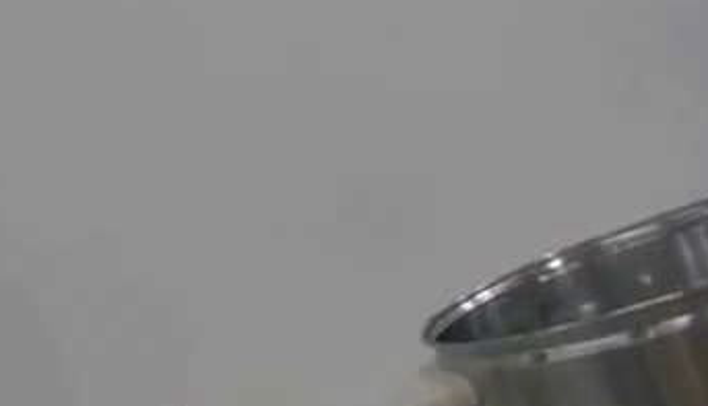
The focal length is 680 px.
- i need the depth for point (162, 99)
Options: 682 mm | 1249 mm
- 682 mm
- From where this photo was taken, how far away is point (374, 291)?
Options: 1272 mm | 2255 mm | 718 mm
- 718 mm
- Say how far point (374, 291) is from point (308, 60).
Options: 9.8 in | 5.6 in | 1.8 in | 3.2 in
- 9.8 in
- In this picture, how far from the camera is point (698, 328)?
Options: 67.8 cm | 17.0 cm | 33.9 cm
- 33.9 cm
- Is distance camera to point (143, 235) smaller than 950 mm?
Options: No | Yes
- Yes
